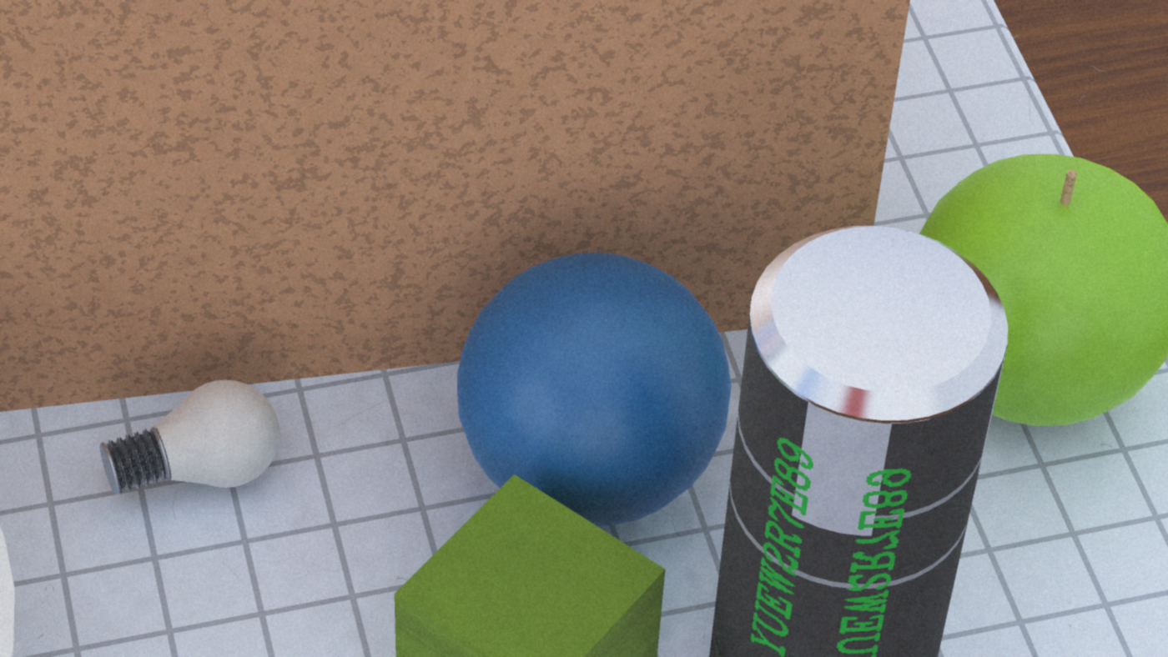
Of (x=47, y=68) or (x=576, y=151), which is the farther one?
(x=576, y=151)

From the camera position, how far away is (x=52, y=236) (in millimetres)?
694

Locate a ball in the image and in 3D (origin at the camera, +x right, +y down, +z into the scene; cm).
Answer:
(595, 386), at (0.3, 1.3, 67.4)

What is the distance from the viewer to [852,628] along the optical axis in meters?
0.63

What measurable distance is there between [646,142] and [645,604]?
4.60 inches

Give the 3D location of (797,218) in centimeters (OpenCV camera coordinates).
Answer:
(5.4, -2.8, 73.6)

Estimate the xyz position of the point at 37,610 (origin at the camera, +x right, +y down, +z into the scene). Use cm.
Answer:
(-13.2, 6.8, 69.9)

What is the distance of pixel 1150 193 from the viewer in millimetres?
1964

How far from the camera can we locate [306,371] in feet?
2.45

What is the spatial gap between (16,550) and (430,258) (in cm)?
12.4

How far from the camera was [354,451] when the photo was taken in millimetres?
735

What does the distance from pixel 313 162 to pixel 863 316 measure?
161 millimetres

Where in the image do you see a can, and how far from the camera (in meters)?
[856,446], 0.586 meters

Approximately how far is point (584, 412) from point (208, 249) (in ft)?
0.34

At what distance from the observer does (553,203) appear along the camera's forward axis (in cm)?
71.6

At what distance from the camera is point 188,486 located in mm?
726

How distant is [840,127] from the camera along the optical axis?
2.340 feet

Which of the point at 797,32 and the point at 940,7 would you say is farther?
the point at 940,7

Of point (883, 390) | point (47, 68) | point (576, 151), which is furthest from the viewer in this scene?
point (576, 151)
